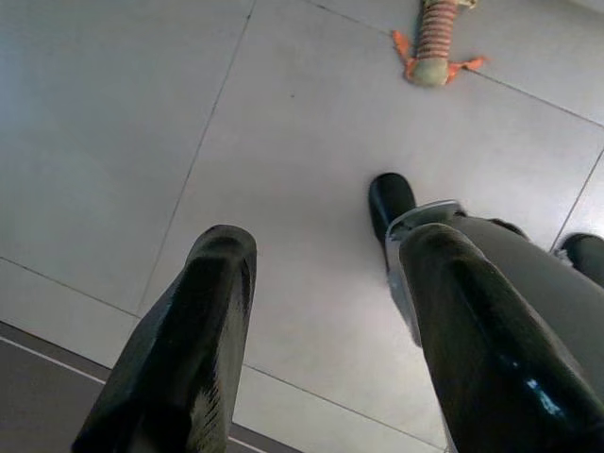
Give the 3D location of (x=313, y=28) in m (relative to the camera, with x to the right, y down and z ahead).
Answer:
(0.013, -0.298, 0.580)

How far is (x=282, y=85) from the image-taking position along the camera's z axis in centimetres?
59.3

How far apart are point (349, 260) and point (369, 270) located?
0.117 ft

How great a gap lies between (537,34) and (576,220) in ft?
0.942

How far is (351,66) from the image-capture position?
1.913 feet

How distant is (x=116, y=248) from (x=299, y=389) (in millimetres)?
395

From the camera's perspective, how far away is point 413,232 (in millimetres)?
104

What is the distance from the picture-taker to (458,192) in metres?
0.599

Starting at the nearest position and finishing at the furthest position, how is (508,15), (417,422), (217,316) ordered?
(217,316)
(508,15)
(417,422)

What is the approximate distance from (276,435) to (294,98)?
0.572m

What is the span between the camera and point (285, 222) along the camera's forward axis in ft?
2.043

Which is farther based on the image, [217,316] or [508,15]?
[508,15]

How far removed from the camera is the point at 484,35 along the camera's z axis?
56.7 cm

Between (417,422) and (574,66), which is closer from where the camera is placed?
(574,66)

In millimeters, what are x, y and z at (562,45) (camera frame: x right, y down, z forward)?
(381, -266, 566)

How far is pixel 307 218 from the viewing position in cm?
61.9

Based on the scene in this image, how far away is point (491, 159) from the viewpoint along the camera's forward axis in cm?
58.9

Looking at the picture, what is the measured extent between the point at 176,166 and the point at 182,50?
180 millimetres

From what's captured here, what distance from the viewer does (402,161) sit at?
1.960 feet

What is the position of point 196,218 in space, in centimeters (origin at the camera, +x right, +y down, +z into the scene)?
(-17.9, -1.2, 63.6)

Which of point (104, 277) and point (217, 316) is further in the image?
point (104, 277)

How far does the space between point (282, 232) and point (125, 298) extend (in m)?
0.302

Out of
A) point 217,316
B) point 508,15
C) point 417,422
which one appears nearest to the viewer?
point 217,316
